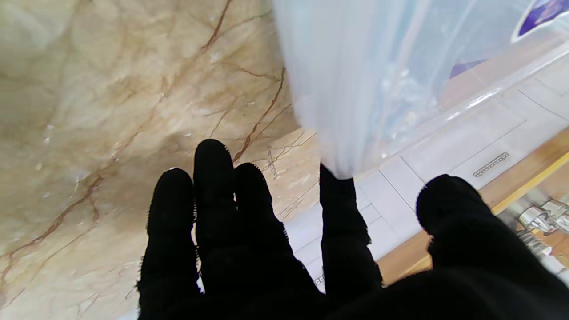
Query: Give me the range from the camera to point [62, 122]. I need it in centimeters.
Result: The distance from the camera to point [62, 122] is 10.8 cm.
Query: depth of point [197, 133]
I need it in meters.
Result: The distance between the lens and point [197, 133] is 0.153 m.
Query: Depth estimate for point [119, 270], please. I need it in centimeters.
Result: Point [119, 270] is at a depth of 24.3 cm.
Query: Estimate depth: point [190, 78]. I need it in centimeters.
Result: Point [190, 78] has a depth from the camera of 12.2 cm.
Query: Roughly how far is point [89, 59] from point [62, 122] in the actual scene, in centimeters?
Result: Going straight from point [89, 59] to point [62, 122] covers 3.5 cm.
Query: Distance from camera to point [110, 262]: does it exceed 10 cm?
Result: Yes.
